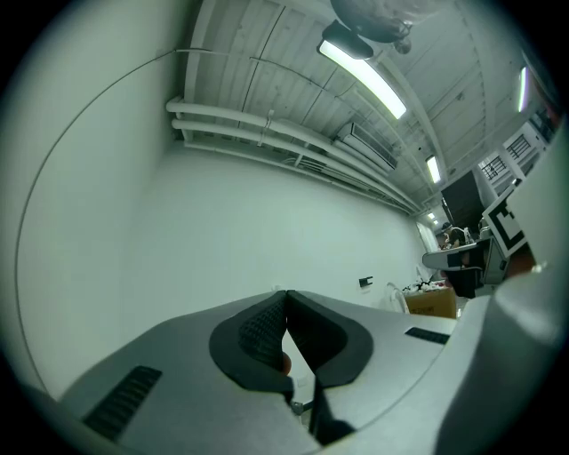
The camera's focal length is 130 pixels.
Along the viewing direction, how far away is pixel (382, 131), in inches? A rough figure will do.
Looking through the camera, pixel (382, 131) is about 63 in away.
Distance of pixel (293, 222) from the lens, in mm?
Measured from the camera, pixel (293, 222) is 1403 mm away.
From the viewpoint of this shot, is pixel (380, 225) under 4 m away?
Yes
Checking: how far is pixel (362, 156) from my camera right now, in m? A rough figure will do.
The distance between the lens and pixel (362, 156) is 1.72 m.
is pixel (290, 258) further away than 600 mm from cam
Yes
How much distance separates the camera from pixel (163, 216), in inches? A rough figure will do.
The distance from the camera to pixel (163, 216) is 34 in.
